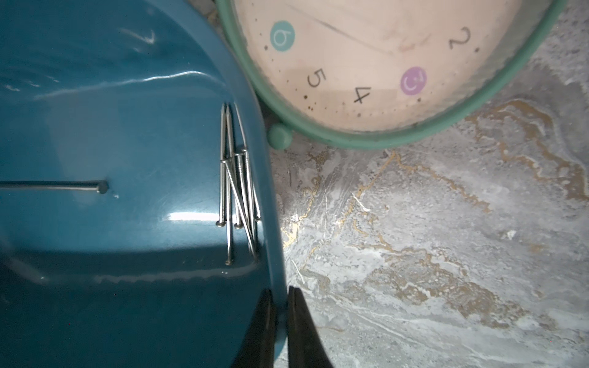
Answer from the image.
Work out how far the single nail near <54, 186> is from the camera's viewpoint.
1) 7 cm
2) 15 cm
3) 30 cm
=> 2)
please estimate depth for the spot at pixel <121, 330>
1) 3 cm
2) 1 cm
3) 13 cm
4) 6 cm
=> 3)
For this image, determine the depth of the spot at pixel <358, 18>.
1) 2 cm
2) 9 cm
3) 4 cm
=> 2)
